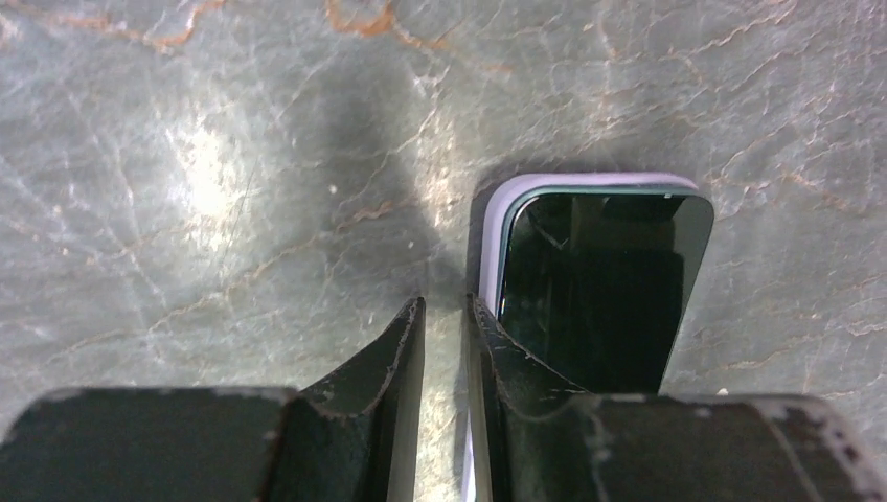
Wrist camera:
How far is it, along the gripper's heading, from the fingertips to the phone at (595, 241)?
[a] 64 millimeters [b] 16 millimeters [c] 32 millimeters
b
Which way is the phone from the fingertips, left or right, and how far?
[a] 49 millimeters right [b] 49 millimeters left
a
